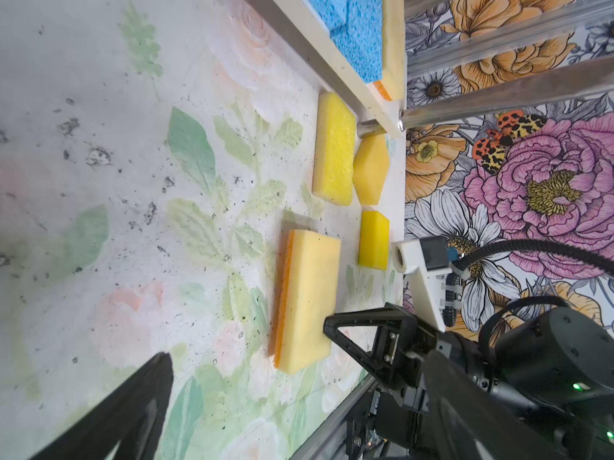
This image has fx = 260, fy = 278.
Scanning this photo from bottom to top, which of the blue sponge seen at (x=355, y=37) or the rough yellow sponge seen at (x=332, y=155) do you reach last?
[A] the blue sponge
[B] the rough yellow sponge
[A] the blue sponge

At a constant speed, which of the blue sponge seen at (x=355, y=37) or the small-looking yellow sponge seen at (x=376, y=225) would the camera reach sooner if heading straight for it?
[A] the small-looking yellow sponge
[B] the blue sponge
[B] the blue sponge

